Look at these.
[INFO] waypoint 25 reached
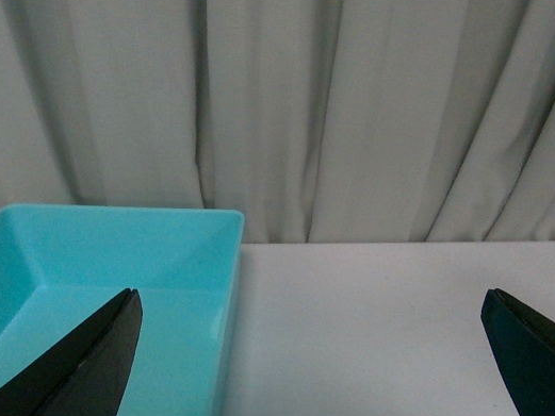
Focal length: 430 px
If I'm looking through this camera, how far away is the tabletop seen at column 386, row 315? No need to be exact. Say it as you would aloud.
Forty-five centimetres
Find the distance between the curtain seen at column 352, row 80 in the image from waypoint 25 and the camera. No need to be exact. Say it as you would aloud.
Forty-one centimetres
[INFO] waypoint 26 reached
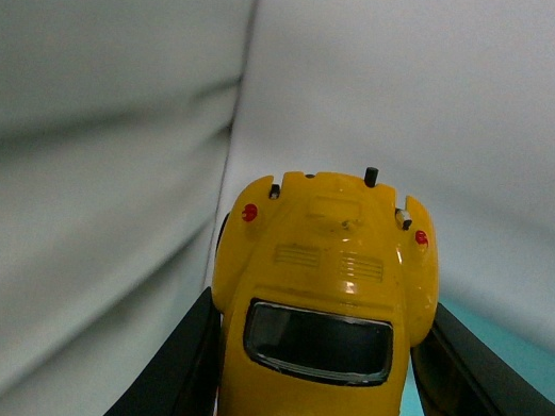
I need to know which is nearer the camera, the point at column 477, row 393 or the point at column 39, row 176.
The point at column 477, row 393
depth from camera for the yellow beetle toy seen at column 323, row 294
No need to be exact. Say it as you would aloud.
Seven centimetres
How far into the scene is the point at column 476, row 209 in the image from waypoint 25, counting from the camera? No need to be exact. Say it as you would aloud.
Fifty-three centimetres
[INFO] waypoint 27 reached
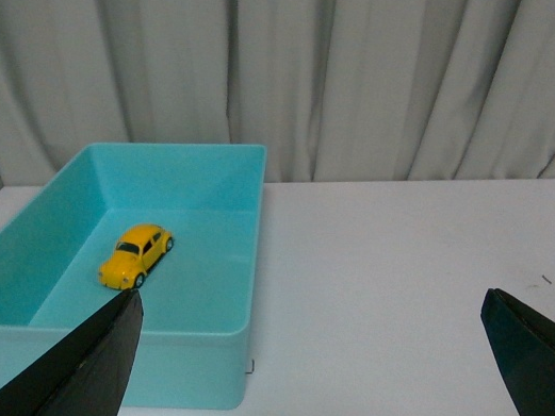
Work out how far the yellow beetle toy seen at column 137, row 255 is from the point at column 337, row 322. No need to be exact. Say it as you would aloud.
Twenty-two centimetres
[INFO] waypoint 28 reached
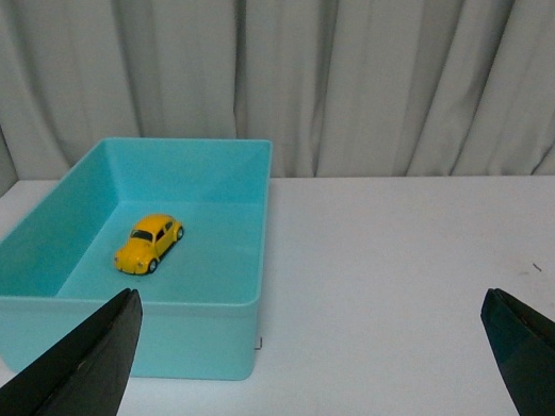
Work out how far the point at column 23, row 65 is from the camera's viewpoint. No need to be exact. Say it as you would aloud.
Fifty-five centimetres
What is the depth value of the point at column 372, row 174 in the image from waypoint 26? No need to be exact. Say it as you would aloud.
Nine centimetres
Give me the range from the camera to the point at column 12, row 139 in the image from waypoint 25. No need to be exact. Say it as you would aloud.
Forty-four centimetres
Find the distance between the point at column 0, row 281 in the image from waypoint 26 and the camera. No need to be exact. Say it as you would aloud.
Seventeen centimetres
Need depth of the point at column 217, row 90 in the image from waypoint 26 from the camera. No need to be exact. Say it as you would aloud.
Twenty-eight centimetres
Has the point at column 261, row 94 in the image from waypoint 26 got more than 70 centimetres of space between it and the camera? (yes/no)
No
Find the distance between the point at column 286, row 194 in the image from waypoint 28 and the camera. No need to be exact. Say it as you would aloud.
Sixty-eight centimetres
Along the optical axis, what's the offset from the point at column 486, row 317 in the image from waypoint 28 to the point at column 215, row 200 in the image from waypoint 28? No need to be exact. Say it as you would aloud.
Fifty centimetres
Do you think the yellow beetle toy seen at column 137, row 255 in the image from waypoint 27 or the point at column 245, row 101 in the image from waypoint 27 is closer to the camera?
The yellow beetle toy seen at column 137, row 255 in the image from waypoint 27
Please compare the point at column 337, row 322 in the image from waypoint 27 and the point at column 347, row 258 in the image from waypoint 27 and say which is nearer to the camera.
The point at column 337, row 322 in the image from waypoint 27
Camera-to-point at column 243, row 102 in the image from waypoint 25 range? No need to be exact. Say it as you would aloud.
Forty-two centimetres
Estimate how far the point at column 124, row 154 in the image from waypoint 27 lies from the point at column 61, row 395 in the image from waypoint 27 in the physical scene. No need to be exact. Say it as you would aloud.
Fifty-four centimetres
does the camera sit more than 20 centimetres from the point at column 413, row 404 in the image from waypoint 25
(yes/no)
Yes
